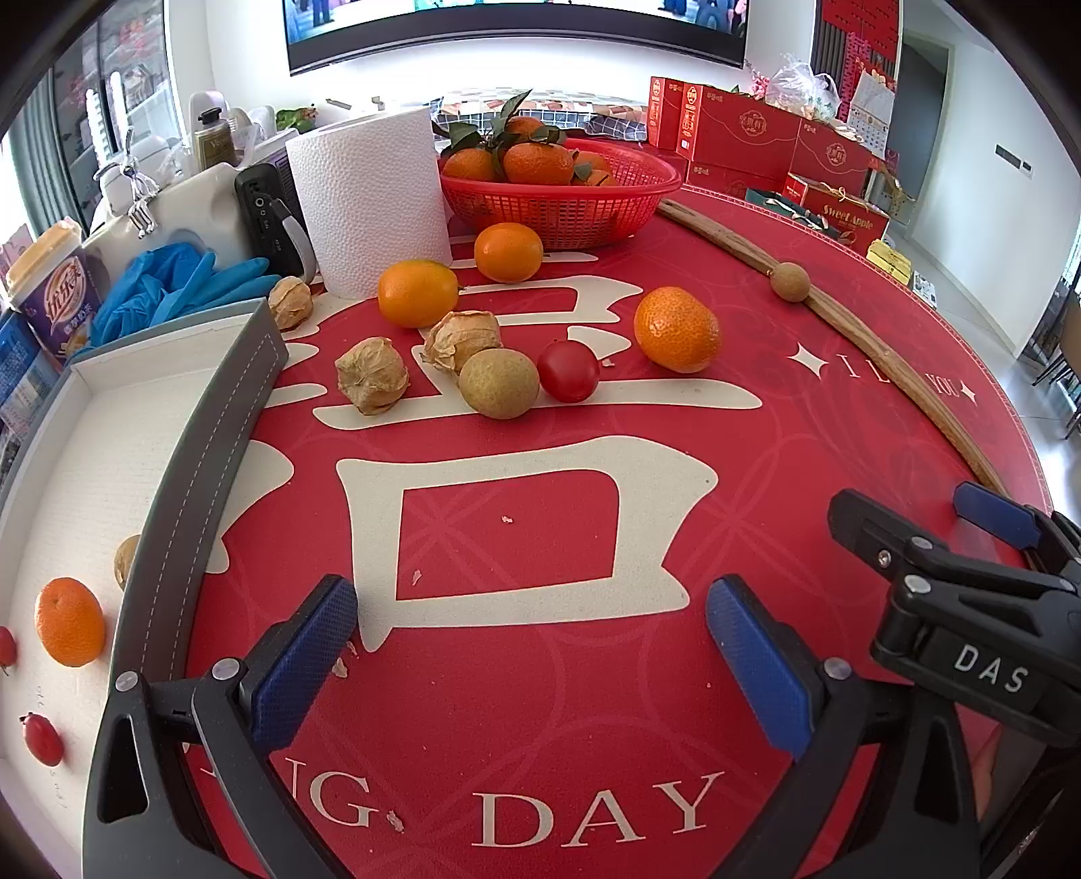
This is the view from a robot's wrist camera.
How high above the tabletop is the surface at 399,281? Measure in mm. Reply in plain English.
It's 28 mm up.
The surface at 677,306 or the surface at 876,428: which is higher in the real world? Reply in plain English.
It's the surface at 677,306.
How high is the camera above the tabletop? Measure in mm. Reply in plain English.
It's 113 mm up.
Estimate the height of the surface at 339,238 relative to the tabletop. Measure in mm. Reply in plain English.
It's 39 mm up.
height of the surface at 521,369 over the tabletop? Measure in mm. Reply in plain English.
Its height is 21 mm.
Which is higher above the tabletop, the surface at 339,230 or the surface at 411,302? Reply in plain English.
The surface at 339,230 is higher.
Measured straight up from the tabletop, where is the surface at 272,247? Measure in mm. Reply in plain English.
It's 30 mm up.
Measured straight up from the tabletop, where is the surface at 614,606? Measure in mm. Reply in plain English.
It's 0 mm up.
